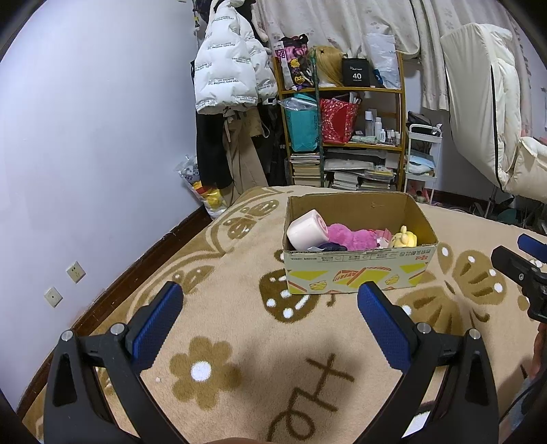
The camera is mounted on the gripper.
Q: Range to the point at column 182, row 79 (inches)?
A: About 40.8 inches.
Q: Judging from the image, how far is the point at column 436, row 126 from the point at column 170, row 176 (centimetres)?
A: About 152.0 centimetres.
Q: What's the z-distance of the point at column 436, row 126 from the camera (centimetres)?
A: About 73.4 centimetres.
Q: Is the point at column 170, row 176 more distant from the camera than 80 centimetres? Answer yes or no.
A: Yes.
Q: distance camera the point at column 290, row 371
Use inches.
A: About 9.3 inches.
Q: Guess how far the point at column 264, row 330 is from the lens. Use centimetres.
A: About 29.9 centimetres.
